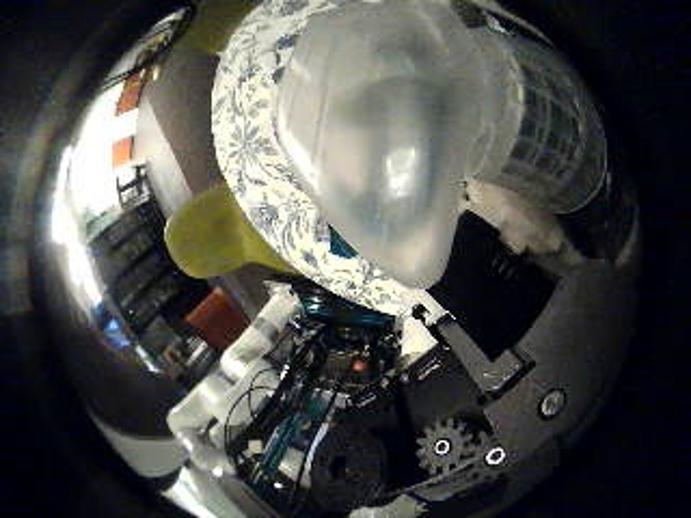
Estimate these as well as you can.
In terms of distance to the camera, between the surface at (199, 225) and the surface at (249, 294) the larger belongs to the surface at (249, 294).
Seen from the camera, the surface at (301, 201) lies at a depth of 28.0 centimeters.
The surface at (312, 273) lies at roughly 37.4 centimeters from the camera.
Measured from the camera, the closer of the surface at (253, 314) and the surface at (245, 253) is the surface at (245, 253).
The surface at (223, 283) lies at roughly 214.0 centimeters from the camera.
